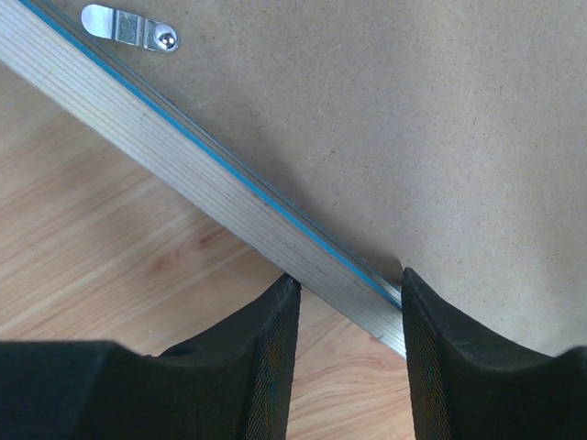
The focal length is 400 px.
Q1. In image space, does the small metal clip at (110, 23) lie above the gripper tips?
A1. Yep

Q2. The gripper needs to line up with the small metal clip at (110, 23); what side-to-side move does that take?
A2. Left by 69 mm

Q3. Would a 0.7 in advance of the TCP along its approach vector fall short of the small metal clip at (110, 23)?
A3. Yep

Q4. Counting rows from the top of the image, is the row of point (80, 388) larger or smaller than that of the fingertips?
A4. Larger

